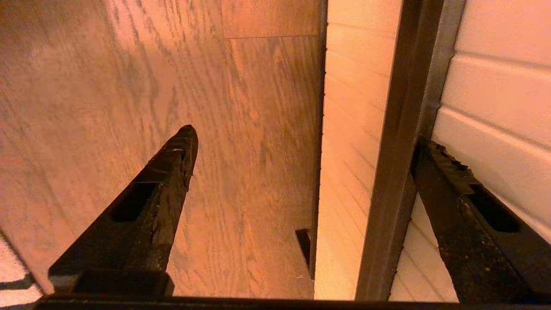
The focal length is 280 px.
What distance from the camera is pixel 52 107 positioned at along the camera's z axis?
13.29 inches

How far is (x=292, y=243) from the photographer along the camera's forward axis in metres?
0.526

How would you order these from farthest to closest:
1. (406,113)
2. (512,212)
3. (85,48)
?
(85,48)
(406,113)
(512,212)

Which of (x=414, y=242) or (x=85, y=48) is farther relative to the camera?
(x=85, y=48)

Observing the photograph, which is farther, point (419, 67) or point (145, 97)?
point (145, 97)

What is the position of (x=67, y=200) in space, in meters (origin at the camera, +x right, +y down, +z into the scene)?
(-0.302, 0.064, 0.396)

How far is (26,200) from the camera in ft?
1.258

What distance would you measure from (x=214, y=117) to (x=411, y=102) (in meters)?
0.302

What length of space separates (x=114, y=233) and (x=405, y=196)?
127 mm

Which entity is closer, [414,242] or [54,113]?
[414,242]

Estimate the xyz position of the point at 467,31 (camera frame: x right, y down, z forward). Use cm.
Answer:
(7.3, -4.8, 10.5)

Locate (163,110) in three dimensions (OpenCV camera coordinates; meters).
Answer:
(-0.149, -0.061, 0.365)

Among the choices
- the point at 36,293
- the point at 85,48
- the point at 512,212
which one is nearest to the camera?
the point at 512,212

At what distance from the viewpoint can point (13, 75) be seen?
31.5cm

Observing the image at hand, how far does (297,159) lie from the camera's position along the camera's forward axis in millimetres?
442

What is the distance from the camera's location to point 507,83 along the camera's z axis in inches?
3.64

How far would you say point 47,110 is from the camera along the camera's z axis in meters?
0.338

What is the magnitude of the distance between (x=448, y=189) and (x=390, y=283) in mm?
106

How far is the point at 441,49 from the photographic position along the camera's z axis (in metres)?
0.111

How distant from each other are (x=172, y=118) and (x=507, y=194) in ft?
1.179

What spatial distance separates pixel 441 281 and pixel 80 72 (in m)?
0.401

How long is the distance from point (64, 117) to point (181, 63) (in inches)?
6.42

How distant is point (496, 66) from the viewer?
0.096 meters
